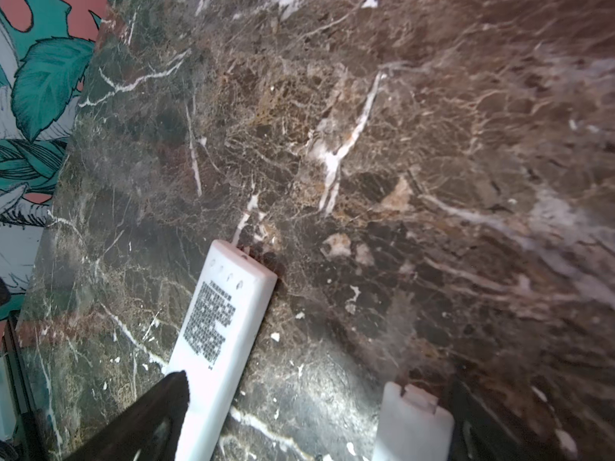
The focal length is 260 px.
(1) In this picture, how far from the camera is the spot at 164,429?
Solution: 8.0cm
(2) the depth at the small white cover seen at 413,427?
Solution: 9.5cm
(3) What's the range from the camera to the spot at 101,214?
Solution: 30.0cm
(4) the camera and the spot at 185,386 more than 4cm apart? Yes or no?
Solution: Yes
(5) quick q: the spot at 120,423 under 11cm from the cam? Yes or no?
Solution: Yes
